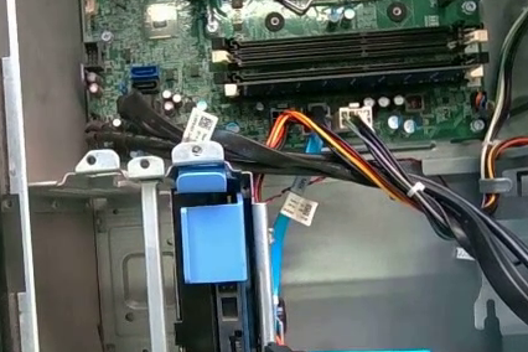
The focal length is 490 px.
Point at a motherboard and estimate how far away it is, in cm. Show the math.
Position in the image: (246, 15)
Endpoints: (82, 26), (480, 26)
Span in pixels = 480 − 82 = 398 px
Physical span ≈ 24.2 cm
Distance from the camera = focal length × physical span / span in pixels = 490 × 24.2 / 398 = 29.8 cm
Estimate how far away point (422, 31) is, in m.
0.293
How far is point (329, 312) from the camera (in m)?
0.322
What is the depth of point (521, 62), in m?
0.301
